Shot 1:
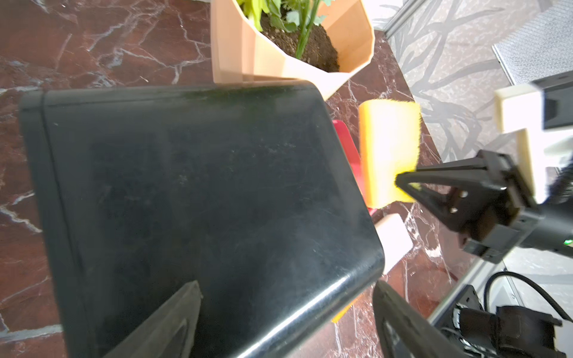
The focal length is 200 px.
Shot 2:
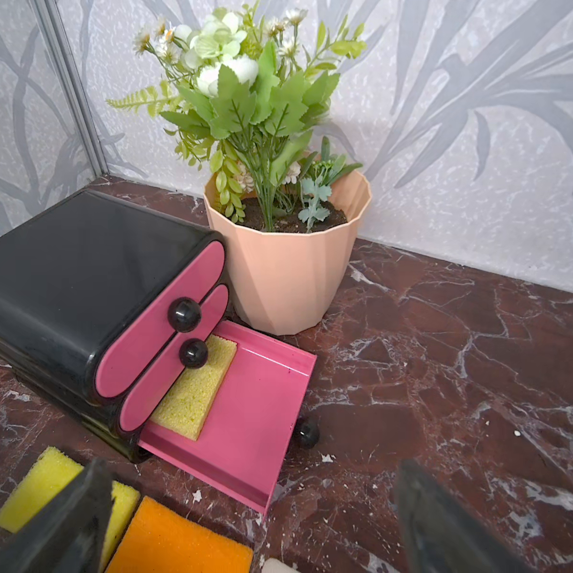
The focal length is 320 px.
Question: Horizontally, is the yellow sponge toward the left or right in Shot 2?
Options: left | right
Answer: left

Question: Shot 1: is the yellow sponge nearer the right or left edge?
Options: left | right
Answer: right

